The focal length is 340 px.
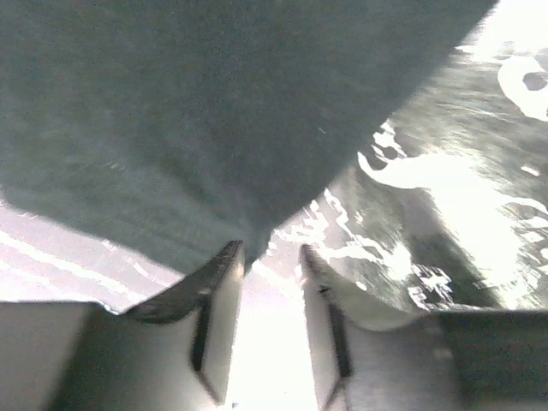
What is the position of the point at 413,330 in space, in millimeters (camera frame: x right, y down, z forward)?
(17, 15, 41)

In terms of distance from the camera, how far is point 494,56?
4.09 inches

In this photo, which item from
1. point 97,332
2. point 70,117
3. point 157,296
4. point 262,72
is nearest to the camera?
point 97,332

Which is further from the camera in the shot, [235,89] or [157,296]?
[235,89]

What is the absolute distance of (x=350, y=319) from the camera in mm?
68

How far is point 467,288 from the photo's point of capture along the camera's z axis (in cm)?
19.0

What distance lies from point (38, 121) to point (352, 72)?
0.425 feet

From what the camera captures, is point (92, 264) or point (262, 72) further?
point (92, 264)

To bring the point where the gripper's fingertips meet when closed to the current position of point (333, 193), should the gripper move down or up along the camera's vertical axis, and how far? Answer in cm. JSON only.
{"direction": "up", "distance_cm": 2.6}

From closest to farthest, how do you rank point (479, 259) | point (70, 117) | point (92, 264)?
point (70, 117)
point (479, 259)
point (92, 264)

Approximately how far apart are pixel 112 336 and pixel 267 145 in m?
0.104

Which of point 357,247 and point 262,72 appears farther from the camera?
point 357,247

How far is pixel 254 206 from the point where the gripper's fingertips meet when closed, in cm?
2.5

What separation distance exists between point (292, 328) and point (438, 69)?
19.6cm

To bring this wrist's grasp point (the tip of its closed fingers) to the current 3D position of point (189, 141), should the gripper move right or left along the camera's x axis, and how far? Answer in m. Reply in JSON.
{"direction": "left", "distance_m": 0.034}

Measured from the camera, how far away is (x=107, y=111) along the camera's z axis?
0.132m

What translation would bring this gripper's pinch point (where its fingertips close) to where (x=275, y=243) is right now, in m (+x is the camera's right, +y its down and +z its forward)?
(0.002, 0.000, 0.031)

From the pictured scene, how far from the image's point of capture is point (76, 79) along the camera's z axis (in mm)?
124

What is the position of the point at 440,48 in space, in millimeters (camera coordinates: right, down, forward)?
(52, -50, 104)

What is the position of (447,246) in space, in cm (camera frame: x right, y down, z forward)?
(8.7, 1.9, 16.7)

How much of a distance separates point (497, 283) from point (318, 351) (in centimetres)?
13.9

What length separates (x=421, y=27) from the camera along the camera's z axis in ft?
0.328

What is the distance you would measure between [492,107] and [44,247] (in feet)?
0.809

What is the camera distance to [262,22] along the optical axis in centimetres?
10.4

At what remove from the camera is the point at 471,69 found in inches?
4.22

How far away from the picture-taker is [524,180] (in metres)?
0.135

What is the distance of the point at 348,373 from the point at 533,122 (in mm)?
114
